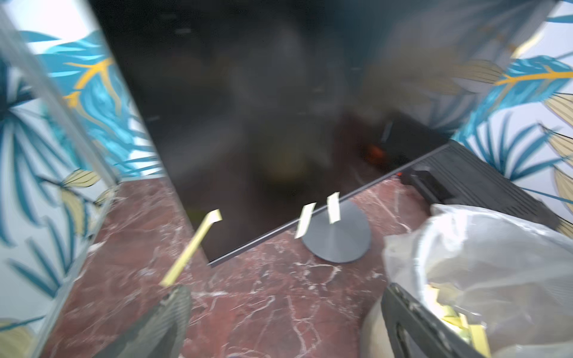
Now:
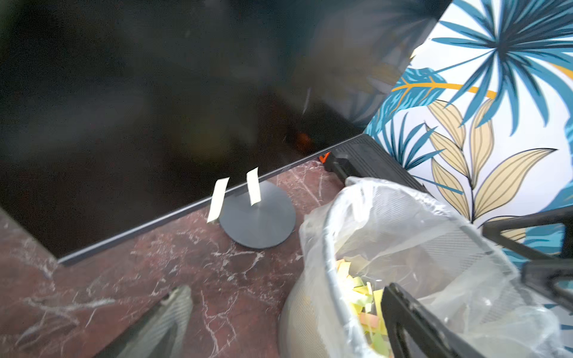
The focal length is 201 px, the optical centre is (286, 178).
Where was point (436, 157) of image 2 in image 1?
[560, 164]
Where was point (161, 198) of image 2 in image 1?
[268, 222]
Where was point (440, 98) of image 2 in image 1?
[563, 91]
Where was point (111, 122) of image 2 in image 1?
[251, 177]
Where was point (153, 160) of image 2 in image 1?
[268, 196]
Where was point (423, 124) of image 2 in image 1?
[537, 125]
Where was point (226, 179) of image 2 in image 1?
[313, 204]
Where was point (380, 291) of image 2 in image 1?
[478, 326]
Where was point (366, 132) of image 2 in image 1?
[452, 138]
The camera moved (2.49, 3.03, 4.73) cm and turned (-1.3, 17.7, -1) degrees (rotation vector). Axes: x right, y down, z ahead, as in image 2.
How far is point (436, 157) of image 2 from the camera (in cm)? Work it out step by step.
Same point in image 1: (560, 164)
Lens distortion: small
With the camera's turn undone = (560, 164) rotated by (1.3, -17.7, 1) degrees = (433, 167)
Shift in y = 167 − 157 = 10 px
Pixels from centre = 167 − 178 = -11 px
Depth = (focal length × move down − pixels from centre × move ahead) ÷ shift = (201 × 3.03 − (-11) × 4.73) ÷ 10 = (609.03 − (-52.03)) ÷ 10 = 661.06 ÷ 10 = 66.1 cm
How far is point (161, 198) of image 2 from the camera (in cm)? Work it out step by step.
Same point in image 1: (268, 222)
Lens distortion: small
With the camera's turn undone = (268, 222) rotated by (1.3, -17.7, 1) degrees = (201, 220)
Shift in x = 201 − 161 = 40 px
Pixels from centre = 201 − 286 = -85 px
Depth = (focal length × move right − pixels from centre × move ahead) ÷ shift = (201 × 2.49 − (-85) × 4.73) ÷ 40 = (500.49 − (-402.05)) ÷ 40 = 902.54 ÷ 40 = 22.6 cm
